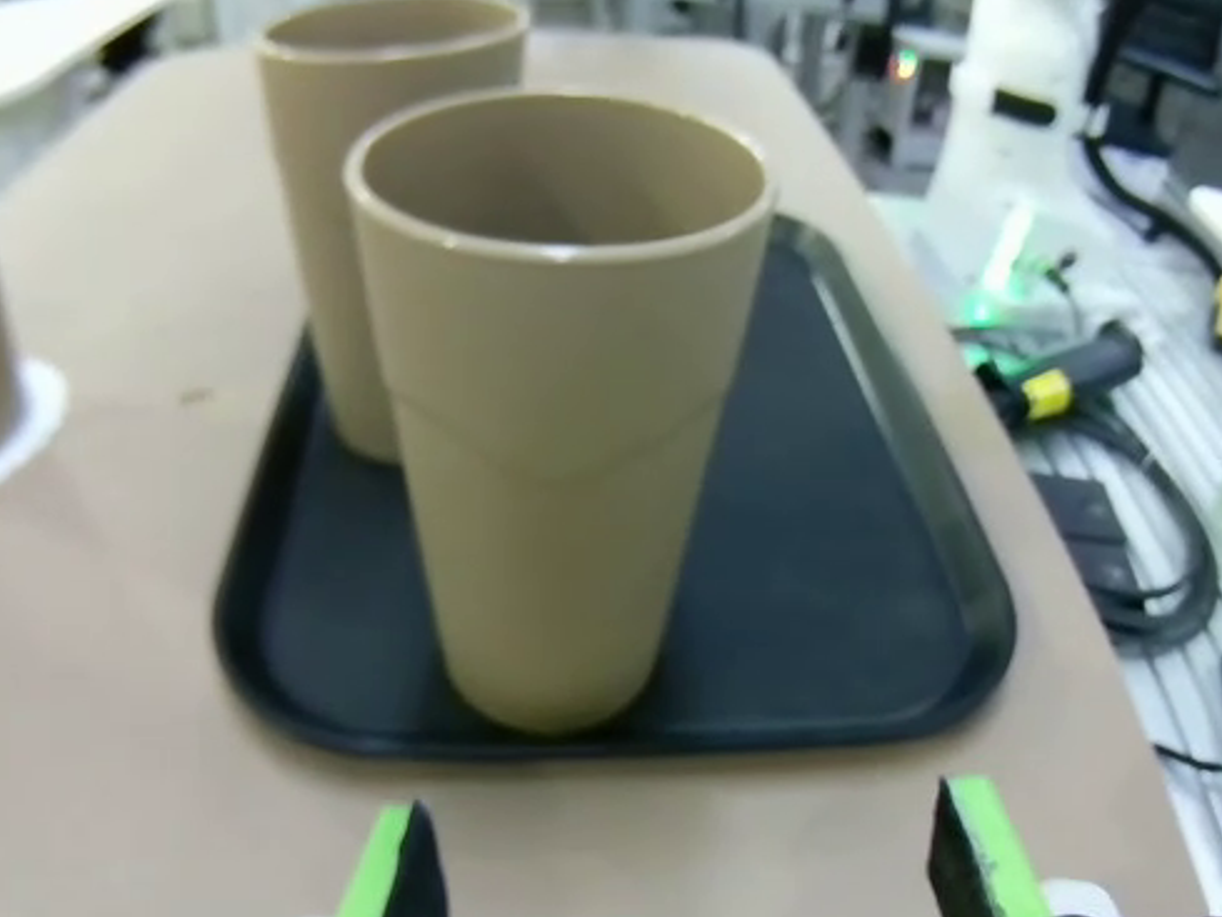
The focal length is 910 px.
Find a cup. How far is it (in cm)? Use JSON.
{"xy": [618, 211], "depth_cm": 21.6}
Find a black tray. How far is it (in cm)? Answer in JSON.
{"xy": [845, 613], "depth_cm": 29.8}
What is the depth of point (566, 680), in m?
0.238
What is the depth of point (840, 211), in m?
0.522
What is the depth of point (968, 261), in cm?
75.0
